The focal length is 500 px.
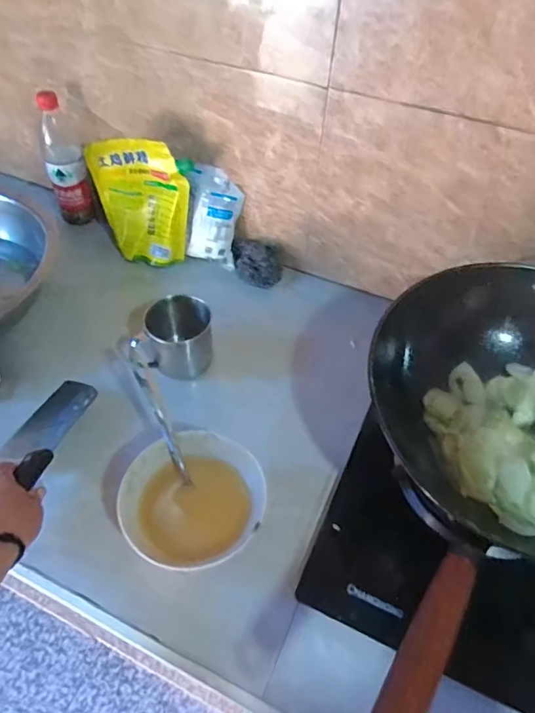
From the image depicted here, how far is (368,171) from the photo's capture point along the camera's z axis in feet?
2.241

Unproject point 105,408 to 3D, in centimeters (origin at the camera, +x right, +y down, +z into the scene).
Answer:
(-21.1, 6.8, 64.5)

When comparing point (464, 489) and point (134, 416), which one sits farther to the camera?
point (134, 416)

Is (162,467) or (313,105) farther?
(313,105)

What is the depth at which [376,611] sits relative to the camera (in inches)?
20.44

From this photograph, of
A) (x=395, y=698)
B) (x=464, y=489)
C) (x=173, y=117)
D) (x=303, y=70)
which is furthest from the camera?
(x=173, y=117)

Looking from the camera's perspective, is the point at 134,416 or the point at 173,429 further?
the point at 134,416

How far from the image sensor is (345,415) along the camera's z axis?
0.672 metres

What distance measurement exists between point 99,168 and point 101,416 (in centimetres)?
38.3

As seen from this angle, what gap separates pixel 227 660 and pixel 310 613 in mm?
94

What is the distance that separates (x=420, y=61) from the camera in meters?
0.573

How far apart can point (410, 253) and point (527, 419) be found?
303mm

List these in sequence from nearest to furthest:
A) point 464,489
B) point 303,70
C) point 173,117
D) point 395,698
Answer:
point 395,698 < point 464,489 < point 303,70 < point 173,117

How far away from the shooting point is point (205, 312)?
67.8 centimetres

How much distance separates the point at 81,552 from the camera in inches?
22.56

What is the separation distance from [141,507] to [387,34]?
592 mm

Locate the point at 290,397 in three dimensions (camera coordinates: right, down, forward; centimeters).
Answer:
(3.3, 5.8, 69.8)

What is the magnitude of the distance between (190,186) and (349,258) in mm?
276

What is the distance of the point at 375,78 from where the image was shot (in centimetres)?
60.2

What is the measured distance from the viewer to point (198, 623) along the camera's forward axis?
0.525 metres

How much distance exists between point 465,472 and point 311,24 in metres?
0.552

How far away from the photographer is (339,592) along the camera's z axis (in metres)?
0.530

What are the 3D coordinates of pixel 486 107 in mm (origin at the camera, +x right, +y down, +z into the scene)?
(253, -287, 572)
